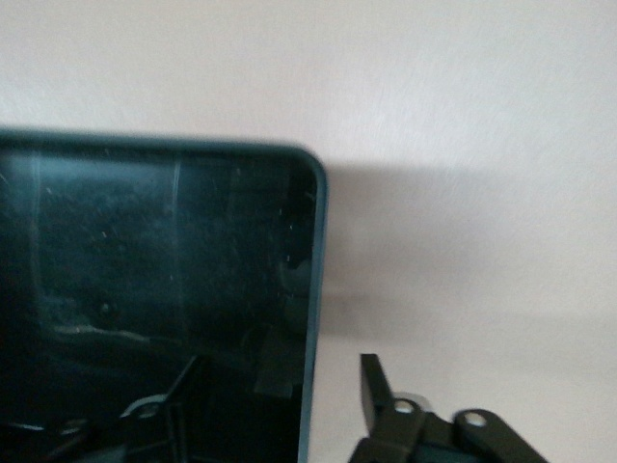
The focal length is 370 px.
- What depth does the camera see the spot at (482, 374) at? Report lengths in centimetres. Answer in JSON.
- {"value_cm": 23.4}
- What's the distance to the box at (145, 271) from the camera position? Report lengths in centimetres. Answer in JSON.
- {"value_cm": 20.0}
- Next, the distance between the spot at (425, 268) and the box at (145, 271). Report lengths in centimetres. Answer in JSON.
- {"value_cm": 16.1}
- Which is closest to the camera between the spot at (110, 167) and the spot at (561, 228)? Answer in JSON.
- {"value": "spot at (110, 167)"}
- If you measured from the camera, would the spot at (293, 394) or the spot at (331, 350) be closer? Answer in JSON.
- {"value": "spot at (293, 394)"}
